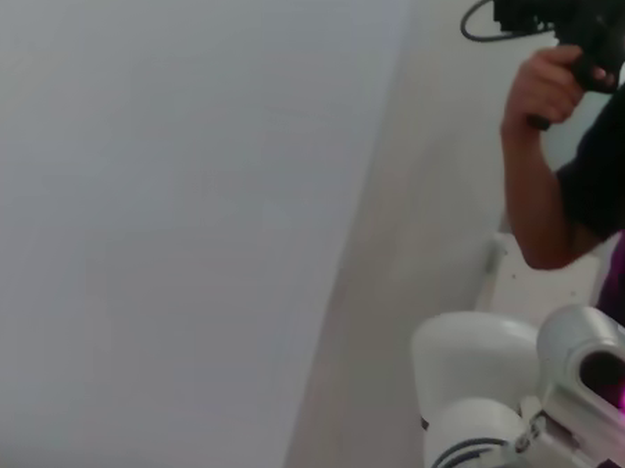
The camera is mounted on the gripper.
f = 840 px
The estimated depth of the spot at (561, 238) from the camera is 0.962m.
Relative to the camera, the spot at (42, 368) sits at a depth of 0.755m.
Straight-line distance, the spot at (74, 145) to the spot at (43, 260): 0.108m.
